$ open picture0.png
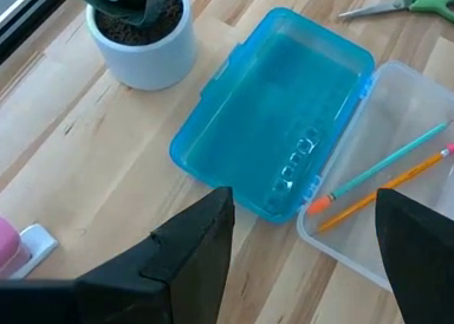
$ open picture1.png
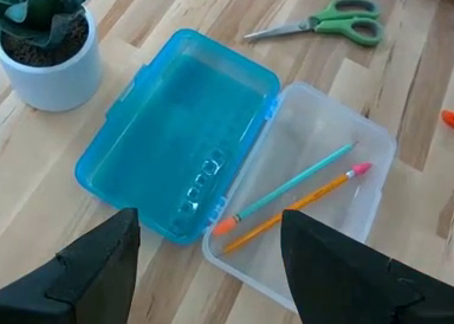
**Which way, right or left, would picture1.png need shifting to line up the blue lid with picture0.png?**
right

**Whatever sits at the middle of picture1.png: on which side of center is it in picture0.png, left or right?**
right

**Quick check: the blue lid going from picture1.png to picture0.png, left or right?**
right

